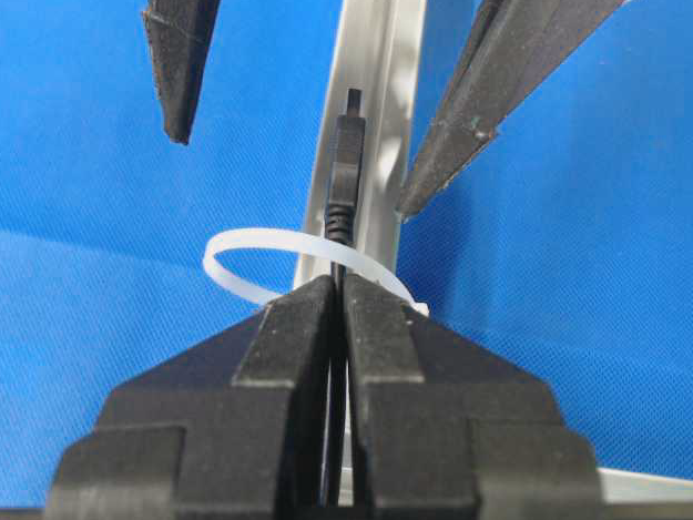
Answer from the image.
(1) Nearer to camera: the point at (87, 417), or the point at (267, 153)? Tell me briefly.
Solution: The point at (87, 417), I think.
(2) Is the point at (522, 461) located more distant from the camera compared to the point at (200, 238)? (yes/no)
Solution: No.
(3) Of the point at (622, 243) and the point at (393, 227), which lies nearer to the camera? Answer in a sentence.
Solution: The point at (393, 227) is the nearer one.
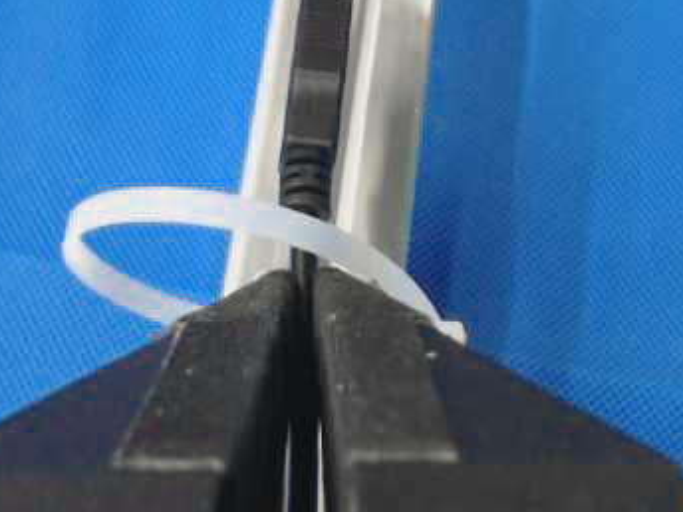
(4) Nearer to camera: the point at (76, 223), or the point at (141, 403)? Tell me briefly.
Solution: The point at (141, 403), I think.
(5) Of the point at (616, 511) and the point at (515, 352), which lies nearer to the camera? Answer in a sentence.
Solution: The point at (616, 511) is the nearer one.
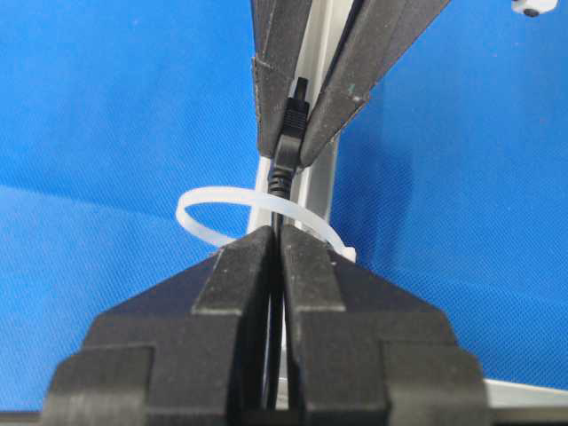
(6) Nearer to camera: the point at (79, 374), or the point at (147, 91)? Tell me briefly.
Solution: The point at (79, 374), I think.
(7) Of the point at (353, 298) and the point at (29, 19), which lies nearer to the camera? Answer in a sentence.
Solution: The point at (353, 298) is the nearer one.
